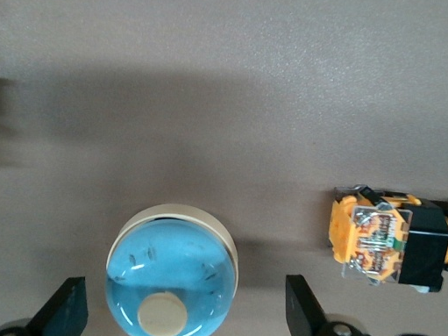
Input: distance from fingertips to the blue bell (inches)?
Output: ~1.1 inches.
